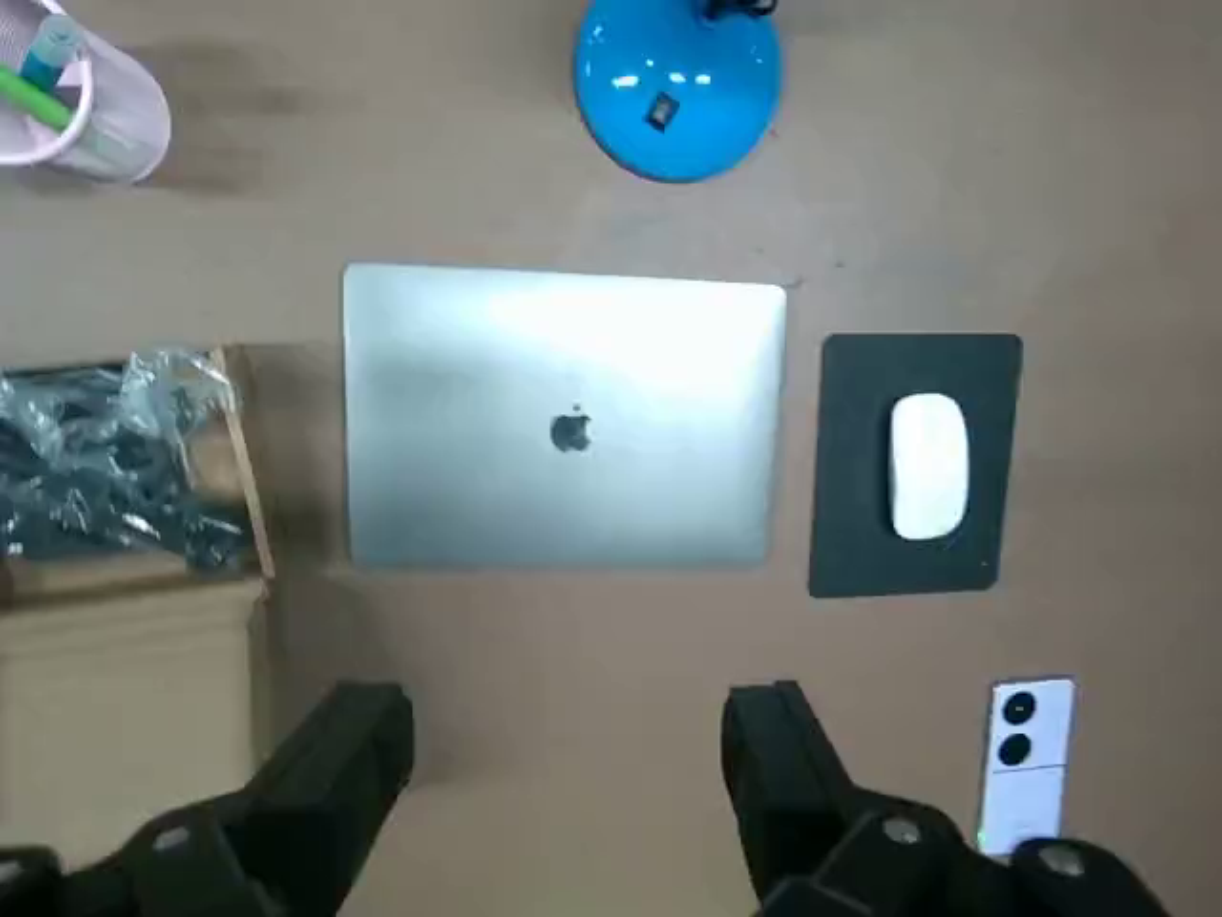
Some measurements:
Q1. What would the mouse measure tip to tip?
A1. 11.3 centimeters

Q2. Find the depth of the lamp.
A2. 48.9 centimeters

Q3. To grasp the mouse, what opening width is needed?
A3. 6.0 centimeters

Q4. the small dark button vs the mouse, which is further away
A4. the mouse

